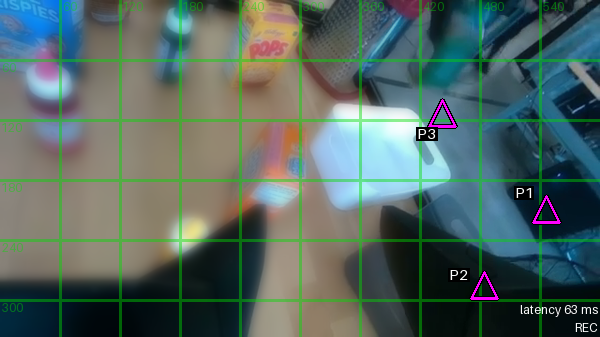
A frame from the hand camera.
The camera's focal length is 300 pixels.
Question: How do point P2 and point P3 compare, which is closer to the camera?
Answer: Point P2.

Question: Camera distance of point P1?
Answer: 227.6 cm.

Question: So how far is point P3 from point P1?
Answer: 105.7 cm.

